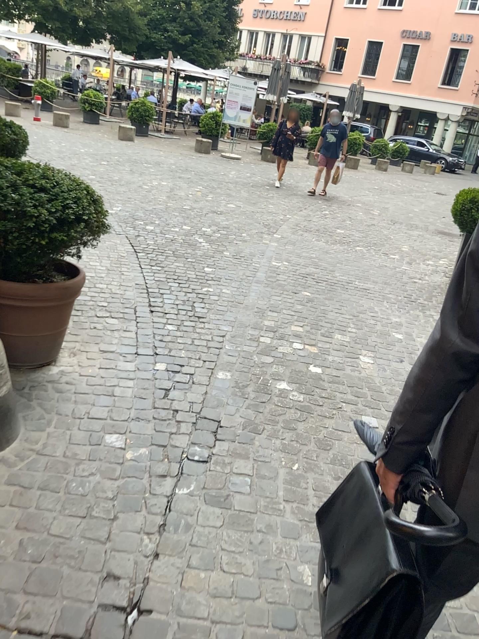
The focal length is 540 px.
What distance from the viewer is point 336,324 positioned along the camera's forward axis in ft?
13.5

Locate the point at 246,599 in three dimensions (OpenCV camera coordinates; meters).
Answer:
(0.03, 0.87, 1.63)

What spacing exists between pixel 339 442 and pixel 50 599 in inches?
57.2

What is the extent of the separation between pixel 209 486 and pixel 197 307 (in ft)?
6.75

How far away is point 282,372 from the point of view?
318 centimetres

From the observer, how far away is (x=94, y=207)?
8.48 ft

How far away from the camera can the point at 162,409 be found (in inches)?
102

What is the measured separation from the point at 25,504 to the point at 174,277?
2946 millimetres

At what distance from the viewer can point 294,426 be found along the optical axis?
2.61 meters

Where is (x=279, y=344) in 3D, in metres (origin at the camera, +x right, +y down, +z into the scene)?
(0.27, 0.21, 3.58)

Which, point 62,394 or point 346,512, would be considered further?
point 62,394

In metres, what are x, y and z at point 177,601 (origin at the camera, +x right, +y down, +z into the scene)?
(-0.18, 0.86, 1.59)

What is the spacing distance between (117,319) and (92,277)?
2.93 ft

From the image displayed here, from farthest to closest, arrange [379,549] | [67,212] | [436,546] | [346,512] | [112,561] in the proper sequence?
1. [67,212]
2. [112,561]
3. [346,512]
4. [379,549]
5. [436,546]

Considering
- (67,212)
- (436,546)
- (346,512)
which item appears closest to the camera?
(436,546)

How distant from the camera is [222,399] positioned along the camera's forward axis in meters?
2.76

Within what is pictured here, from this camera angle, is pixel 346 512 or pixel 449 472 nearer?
pixel 449 472

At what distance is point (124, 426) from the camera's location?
2391mm

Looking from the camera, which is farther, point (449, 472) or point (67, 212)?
point (67, 212)

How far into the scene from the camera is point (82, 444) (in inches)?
87.0

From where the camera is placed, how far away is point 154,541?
179 centimetres

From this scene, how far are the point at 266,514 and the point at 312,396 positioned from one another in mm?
1030

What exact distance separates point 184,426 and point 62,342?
1.00 metres
